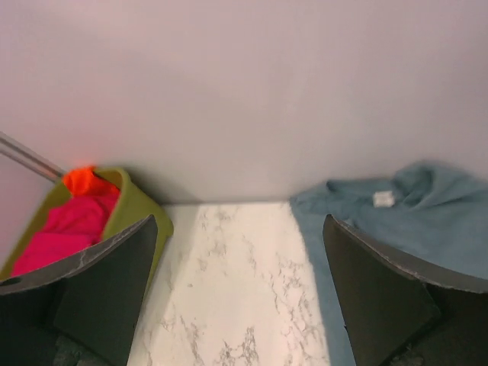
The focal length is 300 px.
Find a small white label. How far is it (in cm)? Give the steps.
Position in the image: (383, 198)
Opposite edges: (373, 199), (393, 199)
Span in the image = 393 - 373 = 20 px
Real span ≈ 2.8 cm
Distance = focal length · real span / span in the image = 300 · 2.8 / 20 = 42.0 cm
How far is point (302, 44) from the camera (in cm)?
28.4
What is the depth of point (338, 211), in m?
0.482
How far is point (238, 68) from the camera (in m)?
0.325
